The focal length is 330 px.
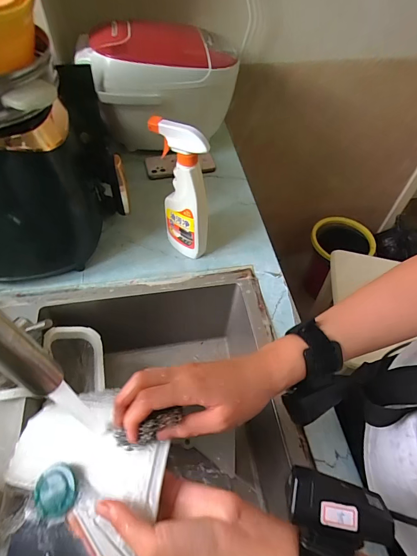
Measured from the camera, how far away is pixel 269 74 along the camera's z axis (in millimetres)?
1032

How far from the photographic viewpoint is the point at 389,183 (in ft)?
4.975

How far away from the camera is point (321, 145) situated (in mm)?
1360

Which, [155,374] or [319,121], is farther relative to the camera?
[319,121]

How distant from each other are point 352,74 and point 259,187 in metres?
0.515

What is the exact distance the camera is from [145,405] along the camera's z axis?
0.264 meters

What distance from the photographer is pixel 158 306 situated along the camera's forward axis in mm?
741

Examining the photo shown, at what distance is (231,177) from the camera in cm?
82.7

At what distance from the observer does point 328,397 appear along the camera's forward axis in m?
0.332

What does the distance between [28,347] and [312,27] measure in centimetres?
97.0

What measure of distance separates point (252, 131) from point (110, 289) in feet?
2.982

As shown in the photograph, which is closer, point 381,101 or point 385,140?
point 381,101

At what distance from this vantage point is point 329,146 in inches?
53.66

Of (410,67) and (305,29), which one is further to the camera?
(410,67)

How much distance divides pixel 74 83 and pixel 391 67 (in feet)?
3.309

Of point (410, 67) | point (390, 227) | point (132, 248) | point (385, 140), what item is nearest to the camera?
point (132, 248)

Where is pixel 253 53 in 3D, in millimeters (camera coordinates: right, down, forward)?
(124, -617, 918)

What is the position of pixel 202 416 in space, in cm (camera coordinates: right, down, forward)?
(-0.5, 11.4, 27.5)

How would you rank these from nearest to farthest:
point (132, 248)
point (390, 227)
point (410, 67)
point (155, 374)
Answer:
point (155, 374) < point (132, 248) < point (410, 67) < point (390, 227)

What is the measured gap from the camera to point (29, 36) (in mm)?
470

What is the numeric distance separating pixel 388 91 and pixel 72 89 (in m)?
1.081

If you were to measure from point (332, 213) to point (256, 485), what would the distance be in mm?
1322

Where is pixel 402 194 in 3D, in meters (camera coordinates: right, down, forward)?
(0.903, -0.387, 1.552)
